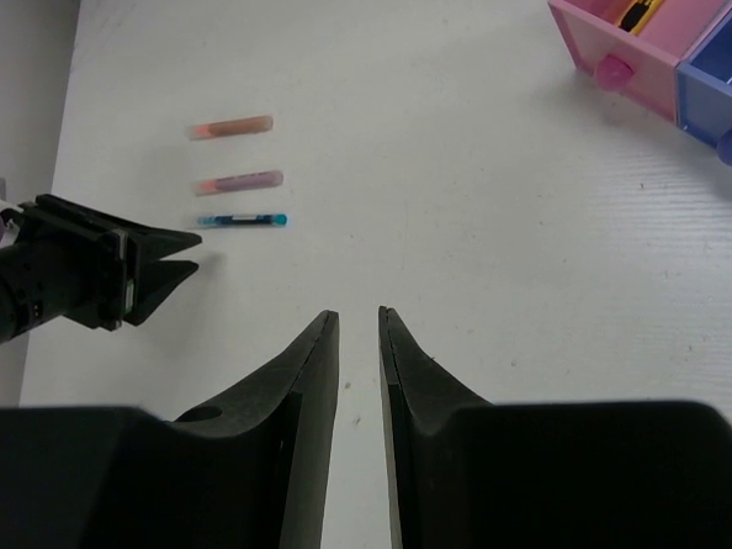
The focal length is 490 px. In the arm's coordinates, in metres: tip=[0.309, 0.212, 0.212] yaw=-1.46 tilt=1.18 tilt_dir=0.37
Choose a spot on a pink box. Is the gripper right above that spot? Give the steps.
Pink box: at (629, 64)
Spot straight below the gripper: (531, 344)
Offset right in the image ≈ 0.078 m
Offset up in the image ≈ 0.136 m
Image right, in the arm's axes = (cos(yaw), sin(yaw)) = (cos(-1.46), sin(-1.46)) = (0.111, -0.994)
Image up, in the arm's axes = (-sin(yaw), cos(yaw)) = (0.994, 0.111)
Move = offset right · image right + offset up · image up = 0.078 · (0.111, -0.994) + 0.136 · (0.994, 0.111) = (0.144, -0.062) m
Goal = tip + move = (0.309, 0.212) + (0.144, -0.062) = (0.453, 0.150) m
Length of the move = √(0.144² + (-0.062)²) = 0.157 m
Lined up (within 0.02 m)? 0.157 ≥ 0.02, so no
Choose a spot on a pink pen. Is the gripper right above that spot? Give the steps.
Pink pen: at (265, 179)
Spot straight below the gripper: (531, 344)
Offset right in the image ≈ -0.222 m
Offset up in the image ≈ 0.156 m
Image right, in the arm's axes = (cos(yaw), sin(yaw)) = (cos(-1.46), sin(-1.46)) = (0.111, -0.994)
Image up, in the arm's axes = (-sin(yaw), cos(yaw)) = (0.994, 0.111)
Move = offset right · image right + offset up · image up = -0.222 · (0.111, -0.994) + 0.156 · (0.994, 0.111) = (0.130, 0.238) m
Goal = tip + move = (0.309, 0.212) + (0.130, 0.238) = (0.439, 0.450) m
Length of the move = √(0.130² + 0.238²) = 0.271 m
Lined up (within 0.02 m)? 0.271 ≥ 0.02, so no
